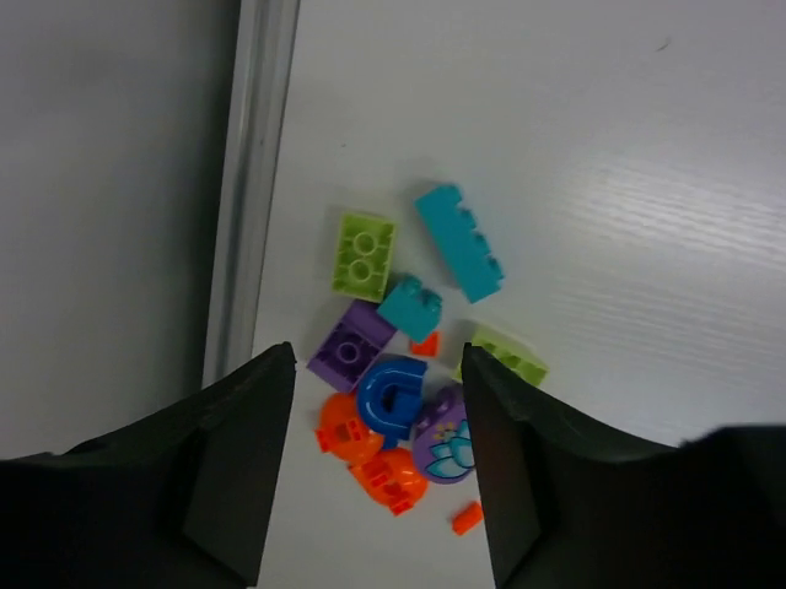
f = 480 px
### The lime-green lego brick at (366, 238): how wide? Round it.
Probably around 3 centimeters.

### how long the lime-green lego brick at (366, 238) is? Round it.
5 centimeters or so.

### How long is the cyan lego at (451, 223)? Round it.
I'd say 6 centimeters.

### How far from the camera would you say the cyan lego at (451, 223) is? Round it.
That's 25 centimeters.

### Give the depth of the lime-green lego brick at (366, 238) relative to the camera. Round it.
Maybe 27 centimeters.

